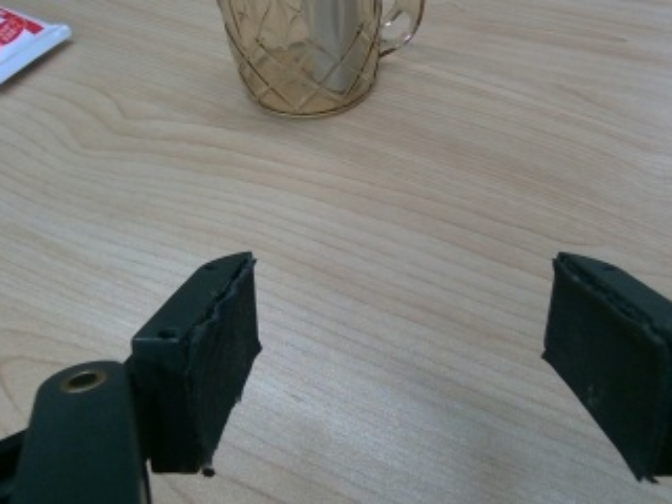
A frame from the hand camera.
Q: Would you say the spot at pixel (570, 135) is behind the spot at pixel (318, 416), depth-wise, from the camera's view?
A) Yes
B) No
A: A
Q: Of the spot at pixel (32, 57) and the mug located at (318, 53), which has the smaller depth?
A) the spot at pixel (32, 57)
B) the mug located at (318, 53)
A: B
Q: hey which is further back, the spot at pixel (106, 131) or the spot at pixel (211, 219)
A) the spot at pixel (211, 219)
B) the spot at pixel (106, 131)
A: B
Q: How far away does the spot at pixel (177, 437) sit from the point where this was shot?
A) 4.3 inches
B) 2.8 inches
A: B
Q: How much distance lies between the mug located at (318, 53) and the spot at pixel (32, 57), point to point?
A) 57.2 inches
B) 6.8 inches
C) 13.8 inches
D) 28.1 inches
A: B
Q: From the viewpoint of this shot, is the spot at pixel (452, 177) under 20 inches away?
A) No
B) Yes
A: B
Q: For the log: distance between the spot at pixel (452, 177) and the spot at pixel (570, 135)?
A) 1.3 inches
B) 2.5 inches
A: B
Q: how far between the spot at pixel (106, 131) and the spot at pixel (211, 219)
A) 1.9 inches
B) 0.6 inches
C) 1.1 inches
D) 3.4 inches
A: D
